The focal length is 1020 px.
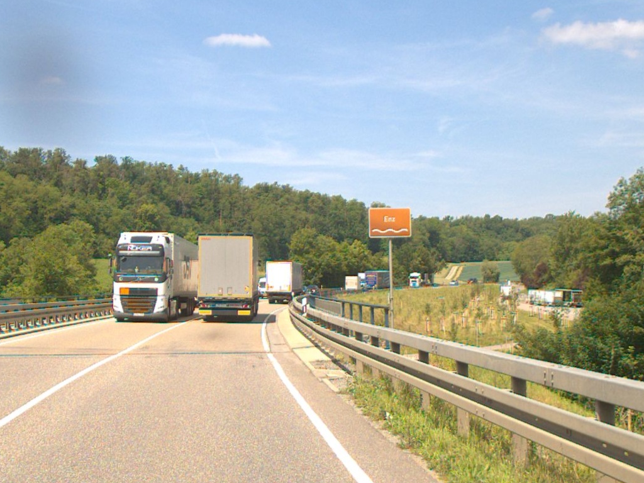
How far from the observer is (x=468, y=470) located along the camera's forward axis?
8.38m

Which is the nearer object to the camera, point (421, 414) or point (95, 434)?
point (95, 434)

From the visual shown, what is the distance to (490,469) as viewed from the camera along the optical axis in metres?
8.23

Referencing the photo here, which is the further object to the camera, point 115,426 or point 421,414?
point 421,414

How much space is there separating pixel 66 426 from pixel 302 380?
275 inches

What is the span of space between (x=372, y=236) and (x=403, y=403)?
33.2 ft

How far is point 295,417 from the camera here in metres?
12.3

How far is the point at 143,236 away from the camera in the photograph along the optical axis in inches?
1860

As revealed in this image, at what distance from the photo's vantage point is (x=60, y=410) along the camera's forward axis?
12194 mm

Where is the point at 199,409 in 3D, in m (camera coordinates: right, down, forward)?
(-1.56, 2.02, 12.71)

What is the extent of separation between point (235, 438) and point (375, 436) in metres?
1.52

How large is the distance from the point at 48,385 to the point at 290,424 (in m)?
5.42

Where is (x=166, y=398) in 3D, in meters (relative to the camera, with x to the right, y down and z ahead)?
(-2.13, 2.07, 13.83)

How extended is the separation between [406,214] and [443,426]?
37.9ft

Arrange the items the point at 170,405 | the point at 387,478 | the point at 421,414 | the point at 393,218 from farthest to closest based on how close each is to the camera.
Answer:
1. the point at 393,218
2. the point at 170,405
3. the point at 421,414
4. the point at 387,478

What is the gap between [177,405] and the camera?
13.0 m

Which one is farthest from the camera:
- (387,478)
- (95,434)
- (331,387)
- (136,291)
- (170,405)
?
(136,291)

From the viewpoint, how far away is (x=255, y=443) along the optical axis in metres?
10.1

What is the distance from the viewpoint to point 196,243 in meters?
45.4

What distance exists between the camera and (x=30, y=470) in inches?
324

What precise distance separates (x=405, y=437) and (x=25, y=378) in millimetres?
8202

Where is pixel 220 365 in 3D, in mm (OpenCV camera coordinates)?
(-2057, 2386, 20374)

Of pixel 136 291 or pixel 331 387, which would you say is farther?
pixel 136 291
